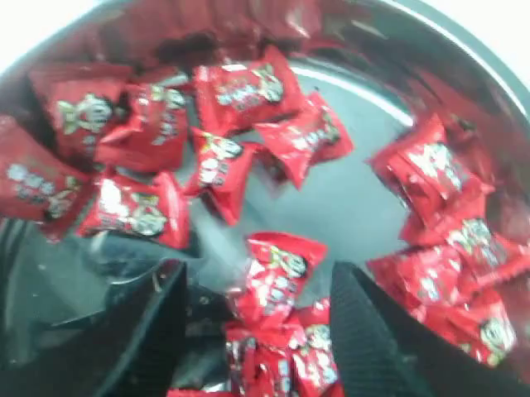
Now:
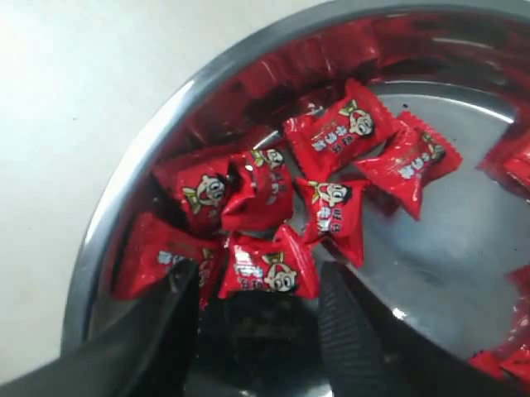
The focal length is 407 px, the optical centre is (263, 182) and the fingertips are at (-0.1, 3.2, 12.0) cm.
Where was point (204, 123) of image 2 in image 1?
[106, 39]
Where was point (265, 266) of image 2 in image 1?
[133, 205]
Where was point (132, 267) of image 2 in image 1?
out of view
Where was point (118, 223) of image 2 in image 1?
out of view
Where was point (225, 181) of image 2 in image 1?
[113, 108]
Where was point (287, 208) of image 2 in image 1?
[175, 155]
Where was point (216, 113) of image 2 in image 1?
[122, 33]
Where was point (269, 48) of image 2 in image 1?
out of view
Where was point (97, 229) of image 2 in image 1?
out of view
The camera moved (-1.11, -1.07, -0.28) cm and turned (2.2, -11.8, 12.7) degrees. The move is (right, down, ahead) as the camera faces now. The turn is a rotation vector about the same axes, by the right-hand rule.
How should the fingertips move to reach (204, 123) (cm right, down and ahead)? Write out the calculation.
Match in image 1: (106, 39)
Lens distortion: small
With the camera's turn undone = (106, 39) rotated by (-2.2, 11.8, -12.7) degrees = (174, 91)
Parallax in y = 91 - 123 = -32 px
Pixels from centre = 91 - 182 = -91 px
Depth = (focal length * move down - pixels from centre * move ahead) / parallax = (407 * (-1.07) - (-91) * (-0.28)) / (-32) = (-435.49 - 25.48) / (-32) = -460.97 / (-32) = 14.4 cm
Right of the camera = (x - centre x) * depth / focal length = (204 - 263) * 14.4 / 407 = -2.1 cm
Down from the camera = (y - centre y) * depth / focal length = (123 - 182) * 14.4 / 407 = -2.1 cm
From the fingertips = (right, down, depth) - fingertips = (-2.1, -2.1, 14.4) - (-0.1, 3.2, 12.0) = (-2.0, -5.3, 2.4) cm
Between the fingers? no
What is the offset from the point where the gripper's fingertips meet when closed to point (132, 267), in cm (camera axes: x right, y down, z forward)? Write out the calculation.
Match in image 1: out of view, so can't triangulate
Depth by eye ~ 13.8 cm
Right of the camera = (x - centre x) * depth / focal length = (132 - 263) * 13.8 / 407 = -4.4 cm
Down from the camera = (y - centre y) * depth / focal length = (267 - 182) * 13.8 / 407 = 2.9 cm
From the fingertips = (right, down, depth) - fingertips = (-4.4, 2.9, 13.8) - (-0.1, 3.2, 12.0) = (-4.3, -0.3, 1.8) cm
Between the fingers? no
